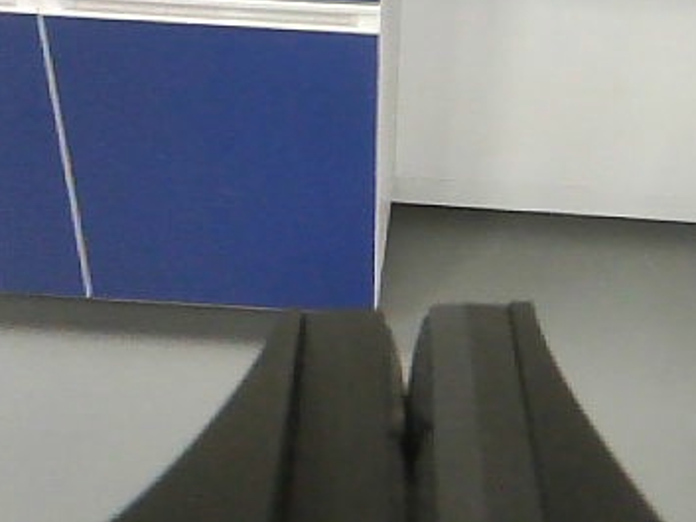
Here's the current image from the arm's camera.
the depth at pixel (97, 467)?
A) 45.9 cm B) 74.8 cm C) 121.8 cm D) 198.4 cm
C) 121.8 cm
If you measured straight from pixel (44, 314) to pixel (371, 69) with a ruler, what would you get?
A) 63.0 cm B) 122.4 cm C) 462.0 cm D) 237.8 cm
A) 63.0 cm
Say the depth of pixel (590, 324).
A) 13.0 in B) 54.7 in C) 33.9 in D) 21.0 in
B) 54.7 in
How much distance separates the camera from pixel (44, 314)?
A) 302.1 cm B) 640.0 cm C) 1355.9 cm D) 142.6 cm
D) 142.6 cm
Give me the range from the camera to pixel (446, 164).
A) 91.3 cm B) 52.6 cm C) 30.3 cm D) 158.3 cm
D) 158.3 cm
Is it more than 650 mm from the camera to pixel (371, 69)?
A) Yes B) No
A) Yes
